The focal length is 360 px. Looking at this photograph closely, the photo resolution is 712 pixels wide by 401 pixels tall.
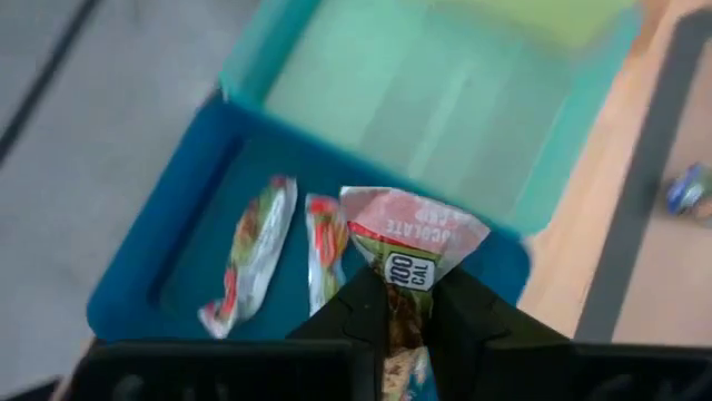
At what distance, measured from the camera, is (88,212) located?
1.25 metres

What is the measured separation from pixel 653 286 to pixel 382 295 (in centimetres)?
30.5

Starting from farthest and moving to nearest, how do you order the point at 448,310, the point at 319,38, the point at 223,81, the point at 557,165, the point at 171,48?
the point at 171,48, the point at 319,38, the point at 557,165, the point at 223,81, the point at 448,310

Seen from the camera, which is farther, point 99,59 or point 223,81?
point 99,59

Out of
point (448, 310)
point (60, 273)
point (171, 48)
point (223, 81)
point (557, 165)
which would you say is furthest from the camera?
point (171, 48)

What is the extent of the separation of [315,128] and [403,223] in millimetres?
253

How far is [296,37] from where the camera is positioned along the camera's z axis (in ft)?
1.08

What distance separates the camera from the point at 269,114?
254 millimetres

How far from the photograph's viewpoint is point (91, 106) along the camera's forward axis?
1.32m

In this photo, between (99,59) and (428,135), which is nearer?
(428,135)

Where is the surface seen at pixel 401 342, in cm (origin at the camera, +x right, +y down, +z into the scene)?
(1.0, 3.3, 8.7)

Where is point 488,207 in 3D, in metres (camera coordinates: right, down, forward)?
(0.107, 0.003, 0.296)

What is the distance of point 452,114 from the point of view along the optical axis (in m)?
0.31

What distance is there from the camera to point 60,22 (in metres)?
1.40

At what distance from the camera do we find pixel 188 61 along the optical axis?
4.329ft

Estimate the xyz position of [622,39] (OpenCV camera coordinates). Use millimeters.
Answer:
(185, -116, 251)

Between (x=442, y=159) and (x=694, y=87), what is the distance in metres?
0.22

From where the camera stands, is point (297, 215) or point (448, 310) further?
point (297, 215)

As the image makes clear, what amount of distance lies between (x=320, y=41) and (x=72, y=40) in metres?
1.58

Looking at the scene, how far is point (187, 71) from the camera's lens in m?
1.31

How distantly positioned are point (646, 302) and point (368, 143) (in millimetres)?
253

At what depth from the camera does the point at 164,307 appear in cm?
30.0

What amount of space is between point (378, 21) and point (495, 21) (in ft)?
0.34
